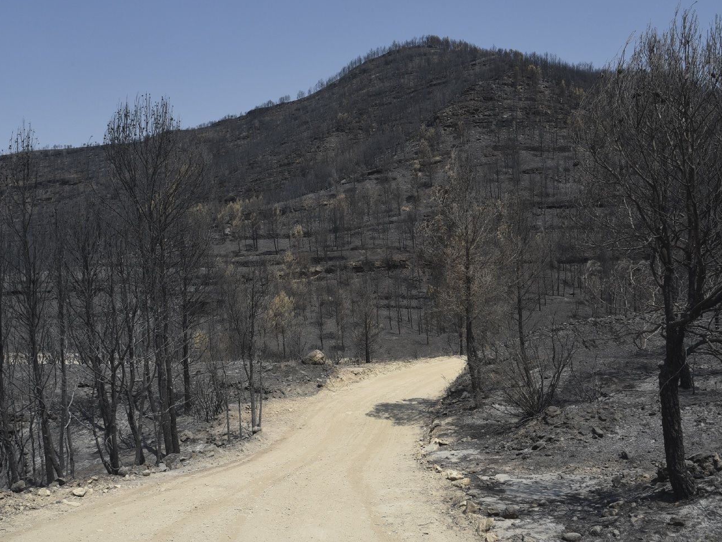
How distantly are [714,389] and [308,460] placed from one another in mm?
9986

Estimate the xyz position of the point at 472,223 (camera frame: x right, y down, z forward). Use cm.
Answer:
(388, -162, 1885)

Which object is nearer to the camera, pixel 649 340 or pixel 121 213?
pixel 121 213

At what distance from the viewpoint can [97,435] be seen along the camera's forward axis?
70.3ft

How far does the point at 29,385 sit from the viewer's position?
1839cm

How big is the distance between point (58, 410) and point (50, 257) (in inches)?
340

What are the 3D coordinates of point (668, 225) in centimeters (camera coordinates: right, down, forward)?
(418, -61, 742)

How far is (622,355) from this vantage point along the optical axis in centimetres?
1906

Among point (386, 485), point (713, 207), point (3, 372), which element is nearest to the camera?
point (713, 207)

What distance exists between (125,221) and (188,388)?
8.13m

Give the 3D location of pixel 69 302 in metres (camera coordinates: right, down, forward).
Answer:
(-9.23, 1.02, 16.80)

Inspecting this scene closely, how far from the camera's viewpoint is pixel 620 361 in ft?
59.7

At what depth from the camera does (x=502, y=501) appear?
8750mm

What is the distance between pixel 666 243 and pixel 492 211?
12622mm

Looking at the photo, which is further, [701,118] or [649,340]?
[649,340]

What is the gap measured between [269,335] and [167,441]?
44.5m

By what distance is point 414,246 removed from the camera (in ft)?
262

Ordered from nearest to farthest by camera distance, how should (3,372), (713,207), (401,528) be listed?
(713,207)
(401,528)
(3,372)

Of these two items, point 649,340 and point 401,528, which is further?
point 649,340

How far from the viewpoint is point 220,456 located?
1340 cm

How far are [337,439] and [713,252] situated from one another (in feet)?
35.3

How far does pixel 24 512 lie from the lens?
8.59 meters

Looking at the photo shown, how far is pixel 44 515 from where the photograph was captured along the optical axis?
850 cm
